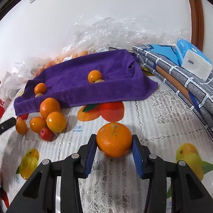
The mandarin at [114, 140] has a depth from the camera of 98 millimetres.
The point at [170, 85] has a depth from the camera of 174 millimetres.
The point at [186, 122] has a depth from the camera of 121 millimetres.
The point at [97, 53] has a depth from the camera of 313 millimetres.
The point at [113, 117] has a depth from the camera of 158 millimetres.
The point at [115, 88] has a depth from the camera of 168 millimetres.
